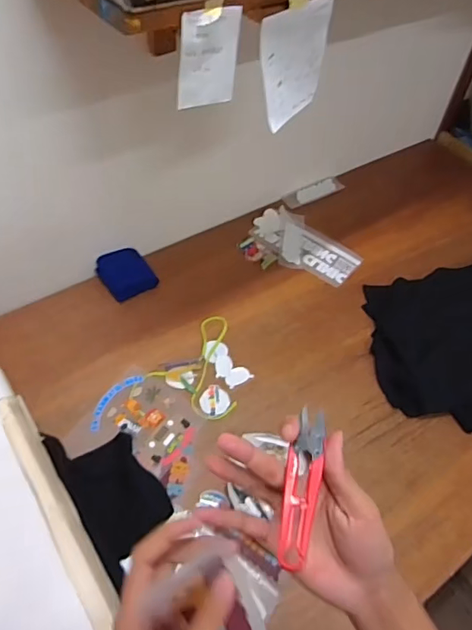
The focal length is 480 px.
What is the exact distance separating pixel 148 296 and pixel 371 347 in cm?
51.5

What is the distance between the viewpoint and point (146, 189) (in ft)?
3.755

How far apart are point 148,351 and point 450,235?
89.1cm

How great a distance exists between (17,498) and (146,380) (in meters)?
0.359

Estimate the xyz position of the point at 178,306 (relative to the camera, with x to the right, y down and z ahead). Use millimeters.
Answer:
(-130, -20, 1094)

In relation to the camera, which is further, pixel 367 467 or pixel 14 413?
pixel 367 467

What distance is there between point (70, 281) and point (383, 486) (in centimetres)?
80.4

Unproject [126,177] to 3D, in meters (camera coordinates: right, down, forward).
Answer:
(-0.250, -0.314, 1.097)

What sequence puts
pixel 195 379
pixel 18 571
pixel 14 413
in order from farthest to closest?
pixel 195 379
pixel 14 413
pixel 18 571

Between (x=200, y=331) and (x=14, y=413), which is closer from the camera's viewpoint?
(x=14, y=413)

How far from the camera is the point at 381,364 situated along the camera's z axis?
101.8cm

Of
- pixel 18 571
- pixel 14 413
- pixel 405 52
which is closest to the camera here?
pixel 18 571

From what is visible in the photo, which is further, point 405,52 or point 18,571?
point 405,52

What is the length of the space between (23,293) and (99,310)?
0.571 ft

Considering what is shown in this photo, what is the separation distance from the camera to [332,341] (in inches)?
42.31

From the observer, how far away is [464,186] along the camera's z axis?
146.8 cm

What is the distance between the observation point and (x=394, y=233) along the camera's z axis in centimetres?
136.6

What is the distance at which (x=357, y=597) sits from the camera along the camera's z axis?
364 millimetres

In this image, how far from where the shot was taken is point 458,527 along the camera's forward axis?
851mm

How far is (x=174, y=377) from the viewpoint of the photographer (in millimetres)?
982

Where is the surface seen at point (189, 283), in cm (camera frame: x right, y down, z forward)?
(-11.1, -7.5, 114.1)

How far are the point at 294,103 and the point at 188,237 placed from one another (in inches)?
24.96

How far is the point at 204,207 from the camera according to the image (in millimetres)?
1284
